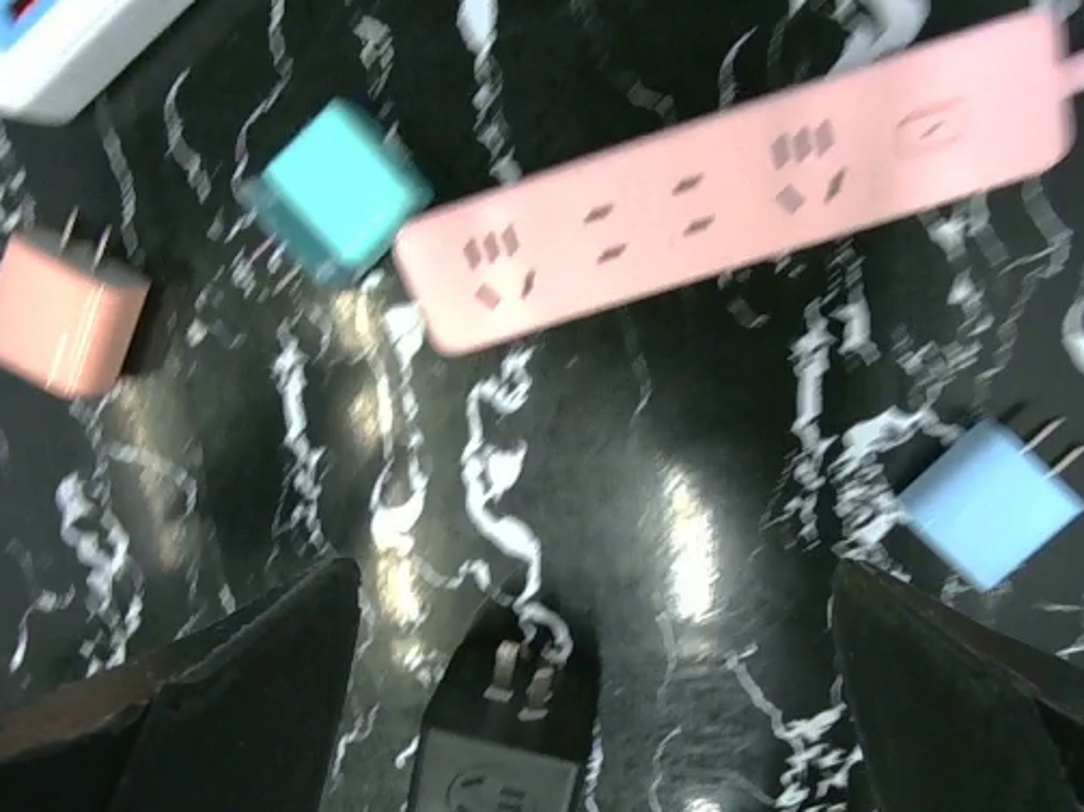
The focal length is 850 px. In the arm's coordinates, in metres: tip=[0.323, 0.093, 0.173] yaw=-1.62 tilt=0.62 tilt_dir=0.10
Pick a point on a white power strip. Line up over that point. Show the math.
White power strip: at (42, 22)
Spot straight below the gripper: (645, 412)
Gap right in the image ~ -0.183 m
Gap up in the image ~ 0.127 m
Image right, in the arm's axes = (cos(yaw), sin(yaw)) = (cos(-1.62), sin(-1.62)) = (-0.049, -0.999)
Image up, in the arm's axes = (-sin(yaw), cos(yaw)) = (0.999, -0.049)
Move = gap right * image right + gap up * image up = -0.183 * (-0.049, -0.999) + 0.127 * (0.999, -0.049) = (0.136, 0.177) m
Goal = tip + move = (0.323, 0.093) + (0.136, 0.177) = (0.459, 0.270) m
Length of the move = sqrt(0.136**2 + 0.177**2) = 0.223 m
Lined up before the move (within 0.02 m)? 0.223 >= 0.02, so no
